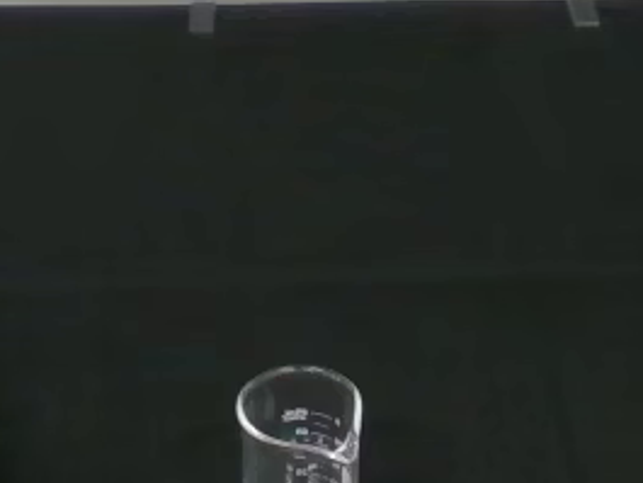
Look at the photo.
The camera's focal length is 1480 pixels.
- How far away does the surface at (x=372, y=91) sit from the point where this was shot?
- It's roughly 97.4 cm from the lens.
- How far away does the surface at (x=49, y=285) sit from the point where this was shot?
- It's roughly 80.4 cm from the lens.
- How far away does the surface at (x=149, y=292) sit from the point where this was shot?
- It's roughly 80.0 cm from the lens.
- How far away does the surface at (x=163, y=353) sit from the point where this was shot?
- It's roughly 76.0 cm from the lens.
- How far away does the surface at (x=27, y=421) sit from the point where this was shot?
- It's roughly 71.8 cm from the lens.
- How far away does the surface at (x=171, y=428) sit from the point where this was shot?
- It's roughly 71.6 cm from the lens.
